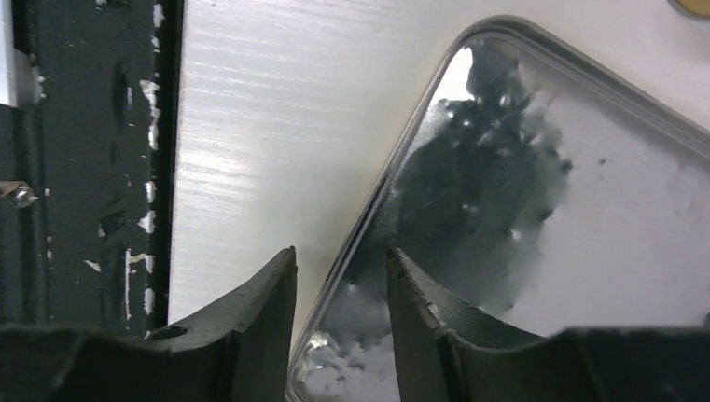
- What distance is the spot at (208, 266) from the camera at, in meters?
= 0.160
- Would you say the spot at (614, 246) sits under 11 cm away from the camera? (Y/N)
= N
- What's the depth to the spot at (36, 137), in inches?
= 5.5
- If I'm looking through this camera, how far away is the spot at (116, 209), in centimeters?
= 15.0
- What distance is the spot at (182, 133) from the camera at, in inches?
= 5.8
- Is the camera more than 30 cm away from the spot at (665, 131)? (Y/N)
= N
